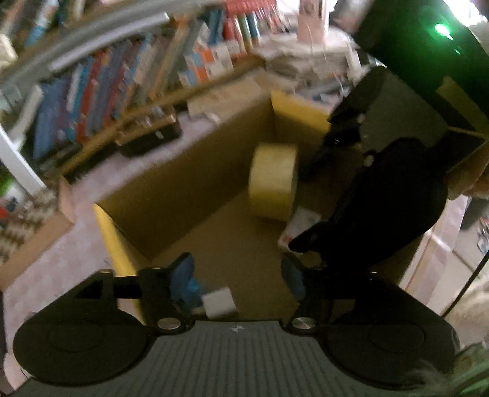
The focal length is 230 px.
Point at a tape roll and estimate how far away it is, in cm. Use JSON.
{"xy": [273, 182], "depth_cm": 22.0}
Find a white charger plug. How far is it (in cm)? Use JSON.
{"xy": [218, 302], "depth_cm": 19.8}
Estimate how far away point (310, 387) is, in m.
0.036
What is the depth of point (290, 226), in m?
0.246
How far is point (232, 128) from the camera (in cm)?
24.1
